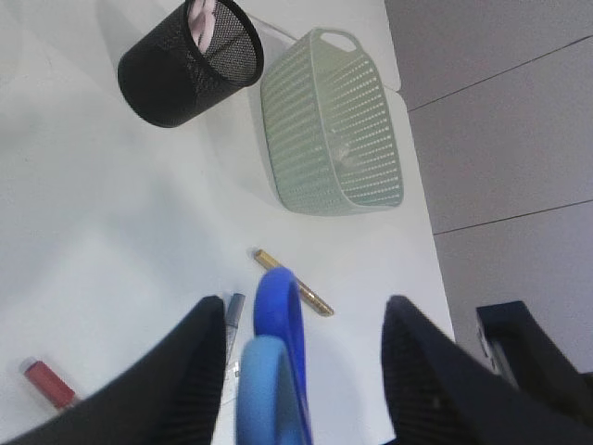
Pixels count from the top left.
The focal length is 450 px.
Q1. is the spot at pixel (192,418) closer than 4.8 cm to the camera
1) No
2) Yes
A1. 1

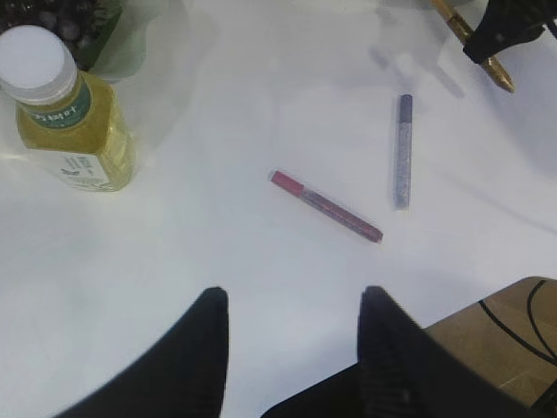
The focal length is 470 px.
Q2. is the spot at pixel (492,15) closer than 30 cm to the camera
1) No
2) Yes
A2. 1

